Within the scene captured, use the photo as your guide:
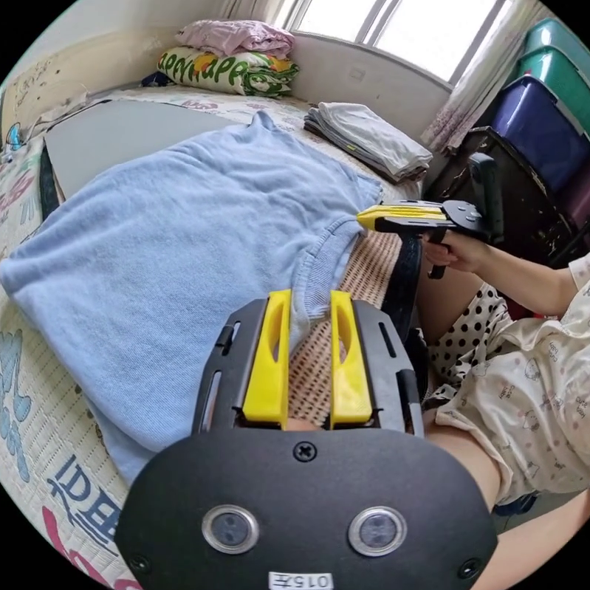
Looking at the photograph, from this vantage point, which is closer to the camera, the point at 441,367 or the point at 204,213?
the point at 204,213

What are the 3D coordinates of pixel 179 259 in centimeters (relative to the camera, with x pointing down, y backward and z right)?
(-5.2, -28.5, -17.6)

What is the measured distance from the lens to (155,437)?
15.6 cm

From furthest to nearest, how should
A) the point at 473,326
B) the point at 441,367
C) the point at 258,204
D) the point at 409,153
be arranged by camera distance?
the point at 409,153, the point at 441,367, the point at 473,326, the point at 258,204

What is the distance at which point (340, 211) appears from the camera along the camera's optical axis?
20.02 inches

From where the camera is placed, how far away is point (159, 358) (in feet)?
0.679

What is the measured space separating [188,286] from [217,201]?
0.201 m

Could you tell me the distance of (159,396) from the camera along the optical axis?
7.19 inches

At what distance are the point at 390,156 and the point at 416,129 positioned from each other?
1467 millimetres

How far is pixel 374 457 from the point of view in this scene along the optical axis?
1.79 inches

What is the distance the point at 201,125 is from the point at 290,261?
77.4 cm

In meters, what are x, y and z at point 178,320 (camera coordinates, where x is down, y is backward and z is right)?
(0.033, -0.242, -0.150)

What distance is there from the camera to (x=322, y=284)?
0.359m

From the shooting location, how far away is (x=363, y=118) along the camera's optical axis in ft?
3.113

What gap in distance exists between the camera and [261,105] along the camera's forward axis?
122.9 centimetres

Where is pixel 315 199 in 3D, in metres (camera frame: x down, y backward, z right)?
(-0.244, -0.495, 0.051)

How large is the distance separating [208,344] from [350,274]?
1.030 ft

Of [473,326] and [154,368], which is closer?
[154,368]

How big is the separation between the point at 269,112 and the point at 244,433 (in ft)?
5.505

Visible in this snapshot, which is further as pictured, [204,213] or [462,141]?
[462,141]

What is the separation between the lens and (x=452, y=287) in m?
0.606

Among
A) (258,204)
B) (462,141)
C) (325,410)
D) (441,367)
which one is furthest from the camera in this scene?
(462,141)

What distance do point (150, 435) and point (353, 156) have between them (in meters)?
1.268
